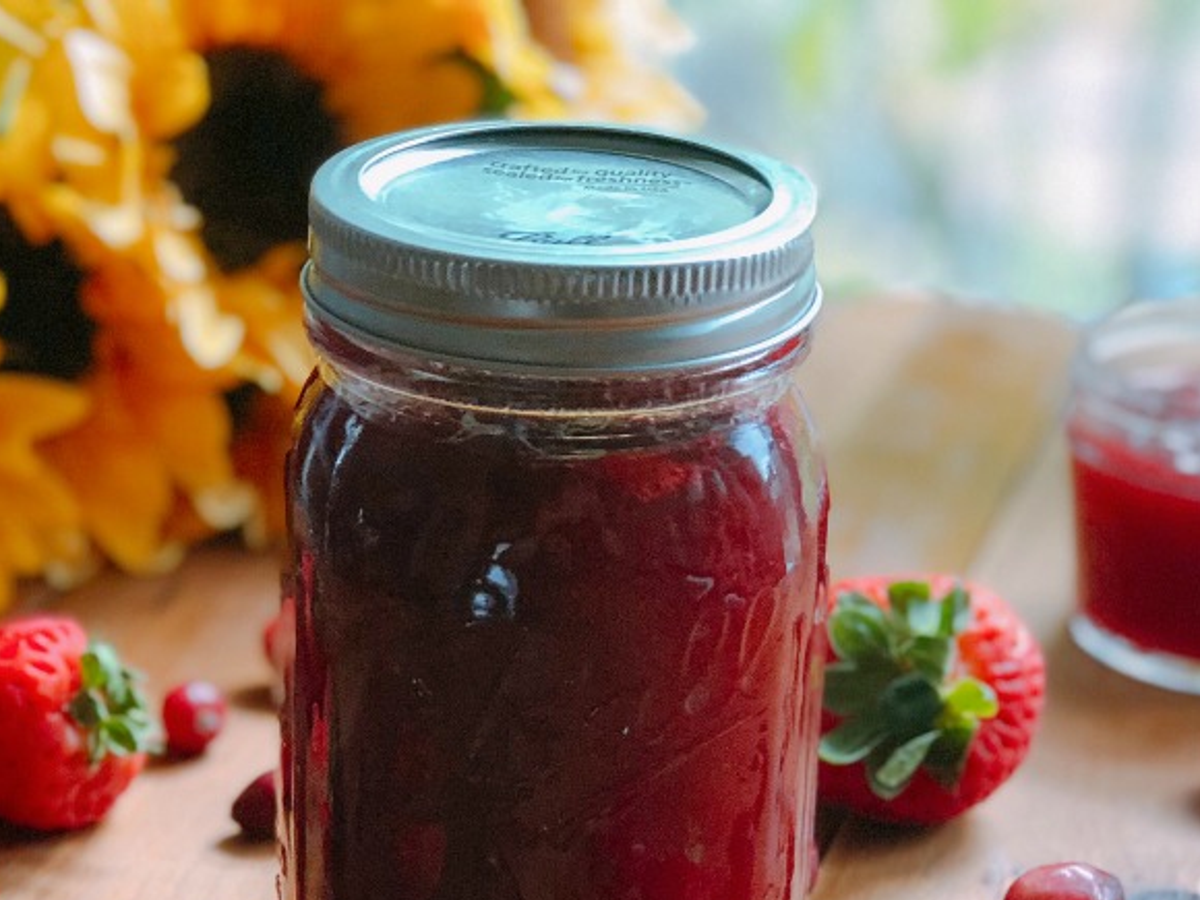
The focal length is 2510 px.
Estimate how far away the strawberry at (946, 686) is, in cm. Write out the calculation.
Endpoints: (930, 578), (930, 826)
Real span ≈ 4.4 cm
Span in the image = 826 − 578 = 248 px
Depth = focal length × real span ÷ span in the image = 2510 × 4.4 ÷ 248 = 44.5 cm
